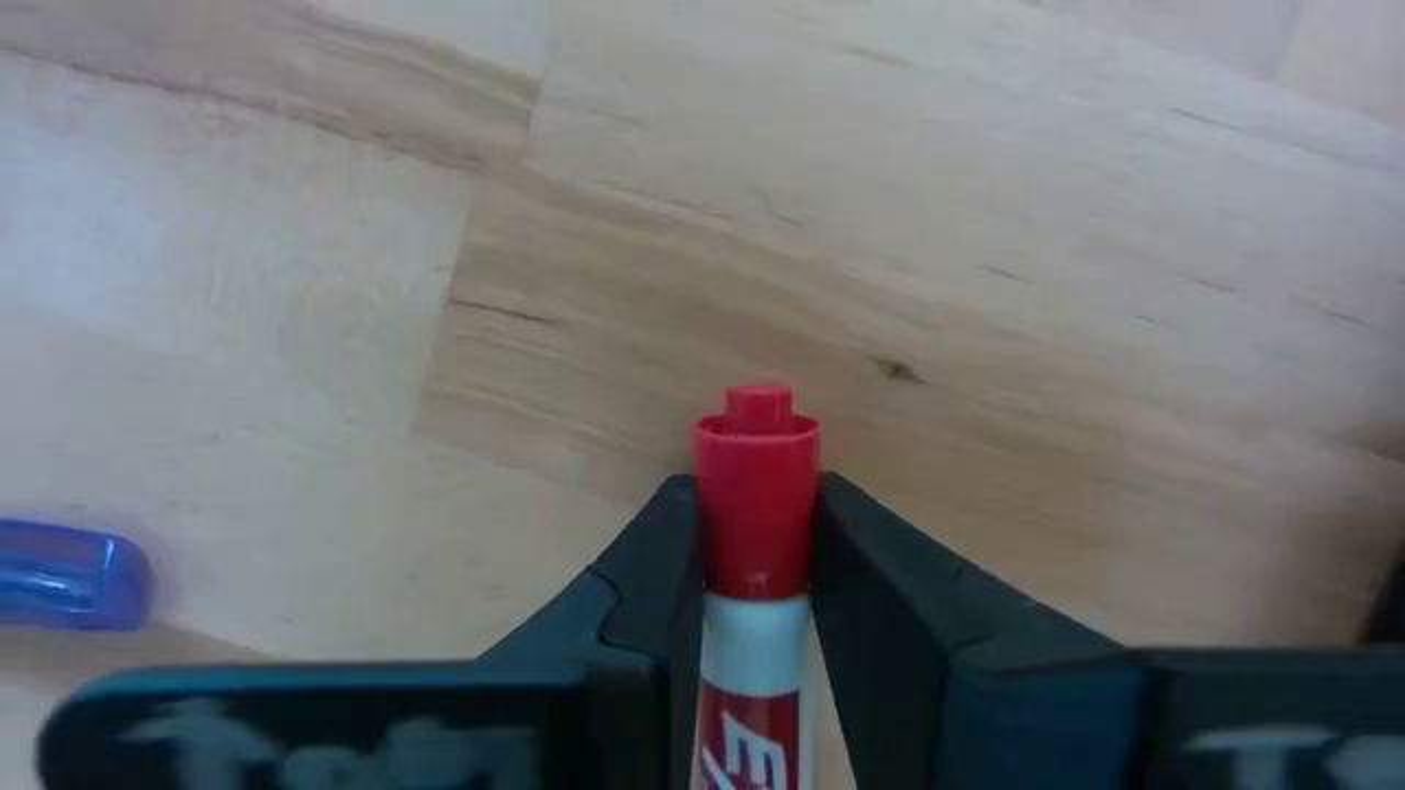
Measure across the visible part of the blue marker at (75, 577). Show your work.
Physical span ≈ 1.6 cm
Edge pixels: (75, 529), (75, 628)
Apparent span = 628 − 529 = 99 px
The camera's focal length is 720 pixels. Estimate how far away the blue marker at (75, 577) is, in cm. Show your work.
Depth = focal length × physical span ÷ apparent span = 720 × 1.6 ÷ 99 = 11.6 cm
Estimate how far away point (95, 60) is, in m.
0.107
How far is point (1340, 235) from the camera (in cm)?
10.5
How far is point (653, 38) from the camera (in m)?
0.104
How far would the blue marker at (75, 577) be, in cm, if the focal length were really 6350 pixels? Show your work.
Depth = focal length × physical span ÷ apparent span = 6350 × 1.6 ÷ 99 = 102.6 cm
